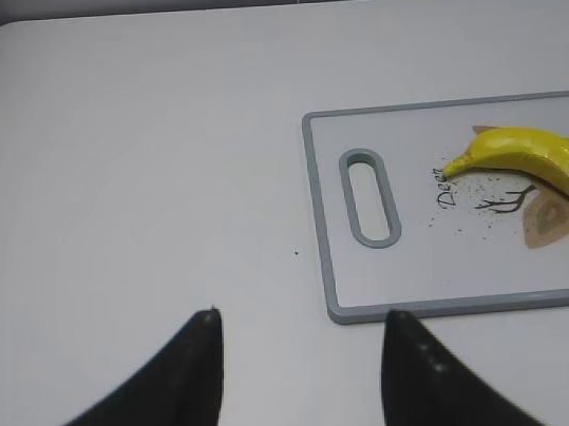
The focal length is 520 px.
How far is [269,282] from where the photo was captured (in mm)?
394

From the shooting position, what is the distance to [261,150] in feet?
1.587

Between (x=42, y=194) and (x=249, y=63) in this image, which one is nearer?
(x=42, y=194)

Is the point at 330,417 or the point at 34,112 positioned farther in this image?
the point at 34,112

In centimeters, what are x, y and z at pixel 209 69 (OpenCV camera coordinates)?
(-8.1, -15.7, 56.6)

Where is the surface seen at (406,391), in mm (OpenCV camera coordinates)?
(23, 34, 98)

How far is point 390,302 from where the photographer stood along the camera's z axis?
37.2 cm

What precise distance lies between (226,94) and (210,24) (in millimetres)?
134

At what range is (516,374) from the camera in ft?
1.121

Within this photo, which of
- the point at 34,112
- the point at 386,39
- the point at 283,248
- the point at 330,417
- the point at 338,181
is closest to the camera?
the point at 330,417

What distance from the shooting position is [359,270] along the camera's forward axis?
390mm

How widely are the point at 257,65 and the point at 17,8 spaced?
0.319m

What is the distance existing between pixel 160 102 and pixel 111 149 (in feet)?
0.248

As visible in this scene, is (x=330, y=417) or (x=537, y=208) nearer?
(x=330, y=417)

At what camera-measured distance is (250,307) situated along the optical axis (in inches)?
15.02

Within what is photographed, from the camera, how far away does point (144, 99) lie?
538 millimetres

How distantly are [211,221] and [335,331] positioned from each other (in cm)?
14.1

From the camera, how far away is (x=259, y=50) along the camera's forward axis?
1.917ft

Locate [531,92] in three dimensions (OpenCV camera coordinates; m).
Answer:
(0.247, -0.121, 0.517)

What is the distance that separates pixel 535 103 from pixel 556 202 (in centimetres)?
12.7

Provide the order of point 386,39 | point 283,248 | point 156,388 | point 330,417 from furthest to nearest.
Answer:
point 386,39
point 283,248
point 330,417
point 156,388

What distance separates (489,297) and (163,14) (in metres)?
0.502

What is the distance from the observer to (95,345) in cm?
36.8
